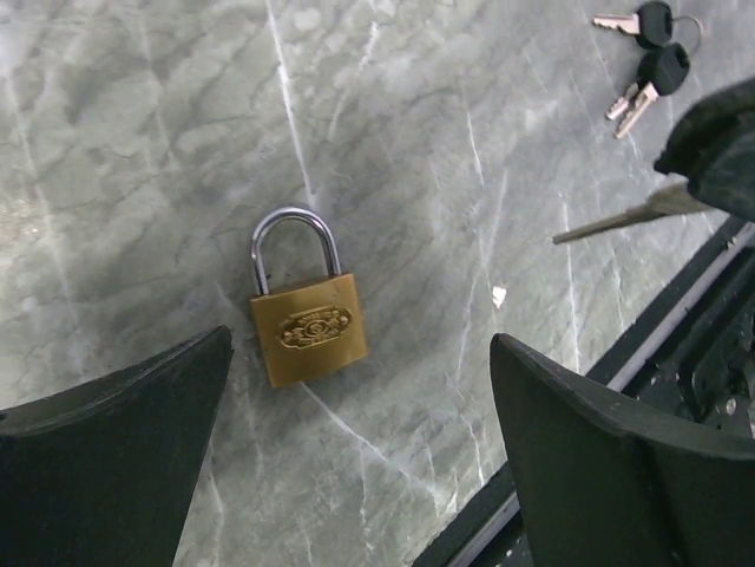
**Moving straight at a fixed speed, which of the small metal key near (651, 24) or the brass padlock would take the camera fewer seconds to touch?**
the brass padlock

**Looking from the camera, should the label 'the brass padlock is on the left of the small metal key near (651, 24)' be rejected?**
no

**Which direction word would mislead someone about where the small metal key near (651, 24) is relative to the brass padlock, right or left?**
left

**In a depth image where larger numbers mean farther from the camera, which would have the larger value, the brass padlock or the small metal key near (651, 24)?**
the small metal key

